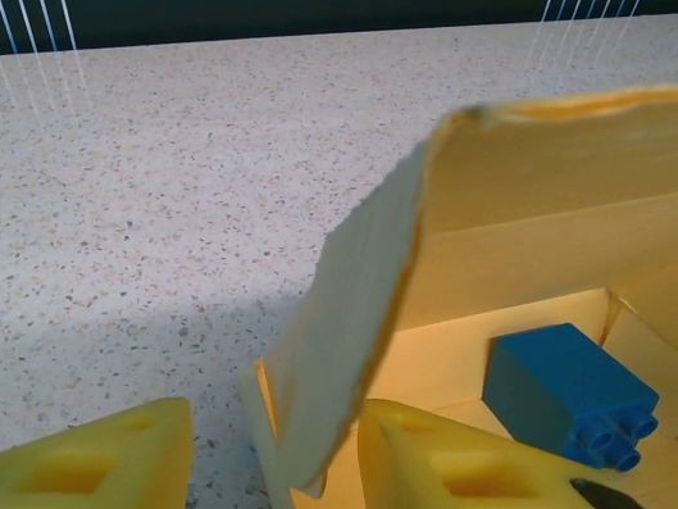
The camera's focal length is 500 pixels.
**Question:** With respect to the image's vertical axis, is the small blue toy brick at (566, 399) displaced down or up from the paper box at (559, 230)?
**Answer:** down

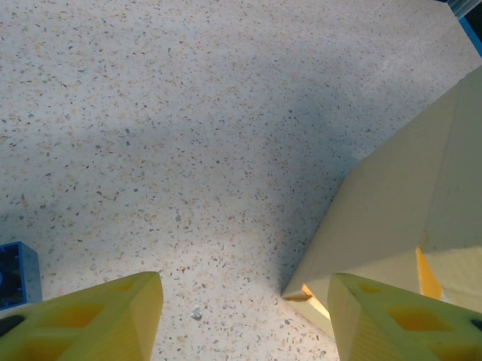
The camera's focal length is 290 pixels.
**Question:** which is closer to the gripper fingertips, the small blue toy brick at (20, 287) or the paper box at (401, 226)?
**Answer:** the paper box

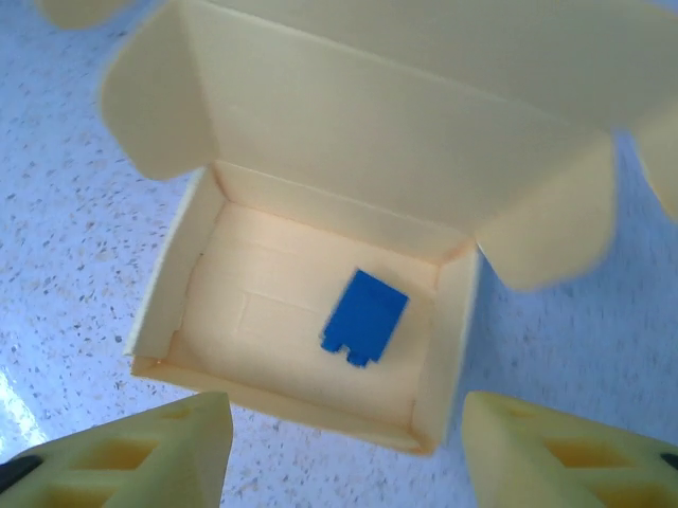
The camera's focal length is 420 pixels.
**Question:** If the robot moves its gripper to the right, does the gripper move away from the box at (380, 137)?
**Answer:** no

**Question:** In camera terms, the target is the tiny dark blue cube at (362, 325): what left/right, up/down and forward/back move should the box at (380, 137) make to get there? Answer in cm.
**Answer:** left by 0.4 centimeters / down by 8.1 centimeters / forward by 4.9 centimeters

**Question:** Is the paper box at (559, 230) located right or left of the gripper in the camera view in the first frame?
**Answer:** right

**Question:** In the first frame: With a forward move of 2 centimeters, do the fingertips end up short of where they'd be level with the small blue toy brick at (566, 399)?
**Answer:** yes

